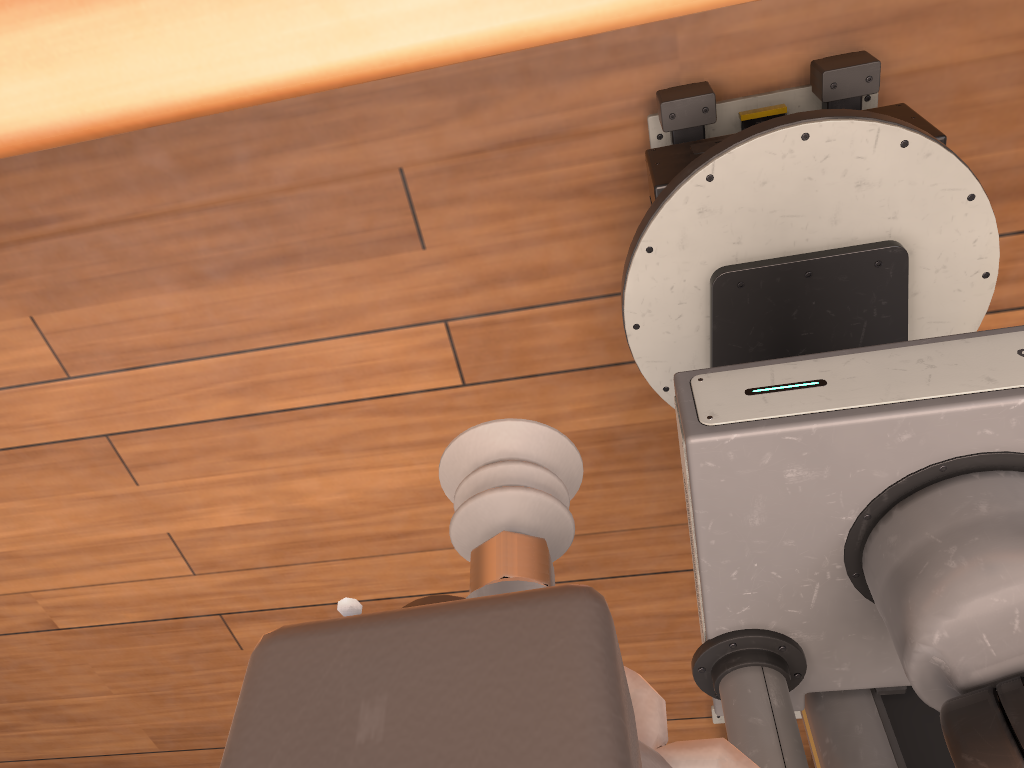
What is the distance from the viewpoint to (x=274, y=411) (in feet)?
4.61

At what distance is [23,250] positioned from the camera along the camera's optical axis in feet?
4.09

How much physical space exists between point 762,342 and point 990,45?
1.601 ft

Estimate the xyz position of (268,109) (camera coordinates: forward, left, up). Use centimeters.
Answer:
(109.5, 34.2, 38.5)

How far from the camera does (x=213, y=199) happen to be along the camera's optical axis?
1.18m

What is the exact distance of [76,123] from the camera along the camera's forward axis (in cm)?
36.6

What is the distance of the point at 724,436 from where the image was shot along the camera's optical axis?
500 mm

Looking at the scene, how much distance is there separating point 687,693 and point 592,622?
1929 mm

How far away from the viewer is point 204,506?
1554mm

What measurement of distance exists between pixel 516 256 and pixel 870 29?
0.56m

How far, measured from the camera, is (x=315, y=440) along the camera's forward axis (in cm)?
143.8

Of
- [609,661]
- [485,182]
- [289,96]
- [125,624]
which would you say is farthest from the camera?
[125,624]

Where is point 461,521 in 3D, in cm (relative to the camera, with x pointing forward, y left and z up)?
(12.1, 0.8, -2.1)

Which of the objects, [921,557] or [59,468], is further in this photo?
[59,468]

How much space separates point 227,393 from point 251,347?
0.12 meters

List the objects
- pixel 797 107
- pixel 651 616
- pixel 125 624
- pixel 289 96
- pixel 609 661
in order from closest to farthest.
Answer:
1. pixel 609 661
2. pixel 289 96
3. pixel 797 107
4. pixel 651 616
5. pixel 125 624

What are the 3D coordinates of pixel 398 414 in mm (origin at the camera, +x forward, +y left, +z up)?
(1392, 203, -54)

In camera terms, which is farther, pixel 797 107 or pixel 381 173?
pixel 381 173

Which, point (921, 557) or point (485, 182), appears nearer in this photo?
point (921, 557)

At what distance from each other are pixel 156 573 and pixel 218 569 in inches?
5.62

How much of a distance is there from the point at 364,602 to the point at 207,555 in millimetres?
344

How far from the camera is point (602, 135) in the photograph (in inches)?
42.83

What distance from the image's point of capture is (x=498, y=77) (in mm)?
1052
